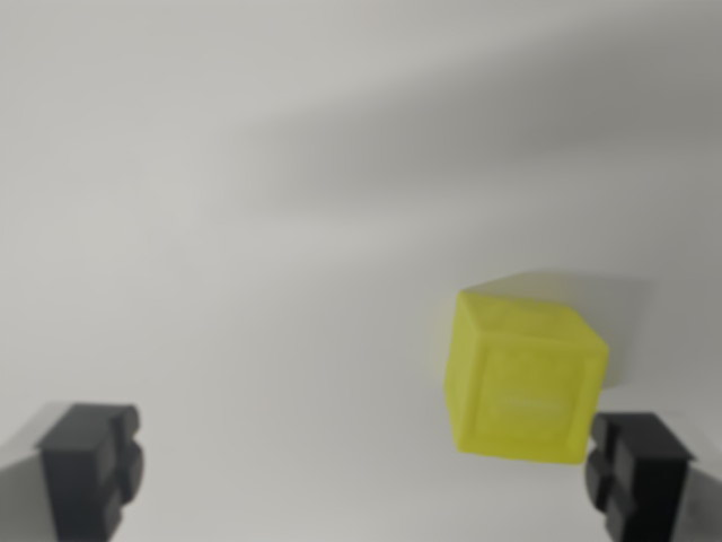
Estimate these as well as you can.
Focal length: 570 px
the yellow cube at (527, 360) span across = 7.0 centimeters
